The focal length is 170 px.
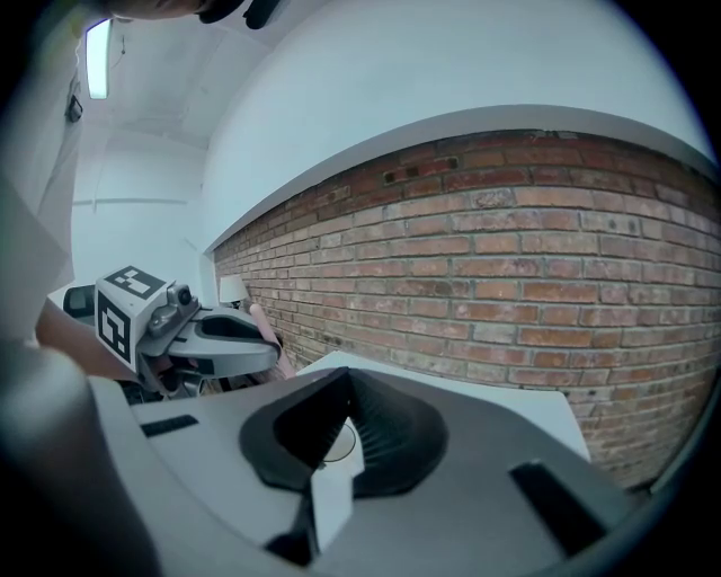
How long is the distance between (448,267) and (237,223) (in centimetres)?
114.8

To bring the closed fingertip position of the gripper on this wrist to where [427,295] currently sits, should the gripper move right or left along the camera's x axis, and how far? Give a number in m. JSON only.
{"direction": "right", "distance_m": 0.198}

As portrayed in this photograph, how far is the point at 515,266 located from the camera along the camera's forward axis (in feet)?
1.063

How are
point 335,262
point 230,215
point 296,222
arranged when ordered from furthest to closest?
point 230,215 → point 296,222 → point 335,262

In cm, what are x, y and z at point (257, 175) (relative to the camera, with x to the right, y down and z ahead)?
(-48.4, -52.8, 65.3)

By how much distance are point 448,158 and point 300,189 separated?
541 millimetres

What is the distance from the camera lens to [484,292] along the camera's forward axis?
1.222 ft

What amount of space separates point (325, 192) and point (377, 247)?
330 millimetres

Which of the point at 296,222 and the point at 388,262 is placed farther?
the point at 296,222

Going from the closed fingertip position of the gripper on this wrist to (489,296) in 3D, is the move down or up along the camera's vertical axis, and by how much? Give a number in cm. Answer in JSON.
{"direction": "up", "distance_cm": 2.6}

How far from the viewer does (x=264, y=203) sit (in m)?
0.677

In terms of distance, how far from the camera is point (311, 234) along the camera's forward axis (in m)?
0.687

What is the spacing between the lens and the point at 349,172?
54.4 cm

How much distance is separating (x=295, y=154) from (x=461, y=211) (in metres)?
0.569

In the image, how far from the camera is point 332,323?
26.51 inches

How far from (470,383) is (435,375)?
10.6 cm

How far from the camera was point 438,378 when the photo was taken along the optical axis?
1.477 feet

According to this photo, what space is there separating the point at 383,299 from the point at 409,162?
427 millimetres

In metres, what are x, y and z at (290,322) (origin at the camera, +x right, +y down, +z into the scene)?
(-0.365, 0.193, 0.849)

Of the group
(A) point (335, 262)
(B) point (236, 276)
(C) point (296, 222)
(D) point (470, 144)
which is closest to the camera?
(D) point (470, 144)

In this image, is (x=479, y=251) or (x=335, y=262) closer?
(x=479, y=251)

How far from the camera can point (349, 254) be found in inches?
23.22

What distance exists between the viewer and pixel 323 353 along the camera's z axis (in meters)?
0.726

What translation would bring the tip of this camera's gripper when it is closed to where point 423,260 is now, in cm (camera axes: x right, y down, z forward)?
(18.4, -12.4, 34.8)

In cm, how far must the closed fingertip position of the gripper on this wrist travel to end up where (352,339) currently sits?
54.1

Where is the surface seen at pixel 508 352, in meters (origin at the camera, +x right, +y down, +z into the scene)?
(0.388, 0.171, 0.342)

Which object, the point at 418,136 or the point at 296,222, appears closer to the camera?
the point at 418,136
